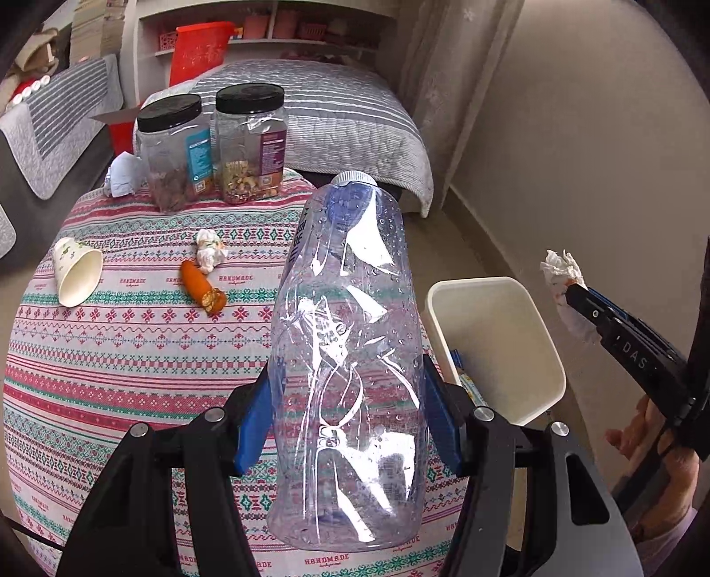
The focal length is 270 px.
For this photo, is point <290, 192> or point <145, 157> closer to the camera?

That would be point <145, 157>.

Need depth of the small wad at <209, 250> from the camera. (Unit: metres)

About 0.290 meters.

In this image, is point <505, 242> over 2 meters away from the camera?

No.

